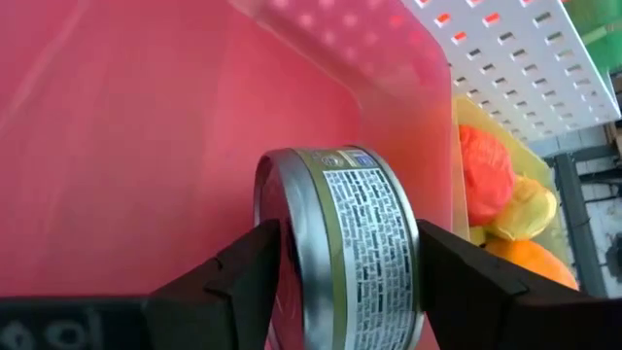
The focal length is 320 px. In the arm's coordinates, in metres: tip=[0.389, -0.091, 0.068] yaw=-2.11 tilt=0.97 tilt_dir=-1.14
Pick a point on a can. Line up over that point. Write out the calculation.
Can: at (328, 190)
Where the gripper would land: (343, 229)
Error right in the image ≈ -0.019 m
Error up in the image ≈ 0.006 m
Image right, in the arm's axes = (cos(yaw), sin(yaw)) = (cos(-2.11), sin(-2.11)) = (-0.513, -0.858)
Image up, in the arm's axes = (-sin(yaw), cos(yaw)) = (0.858, -0.513)
Move = error right × image right + error up × image up = -0.019 × (-0.513, -0.858) + 0.006 × (0.858, -0.513) = (0.015, 0.013) m
Target = tip + move = (0.389, -0.091) + (0.015, 0.013) = (0.404, -0.078) m
Distance to move = √(0.015² + 0.013²) = 0.01985 m
Lined up before the move (within 0.02 m)? 0.01985 < 0.02, so yes
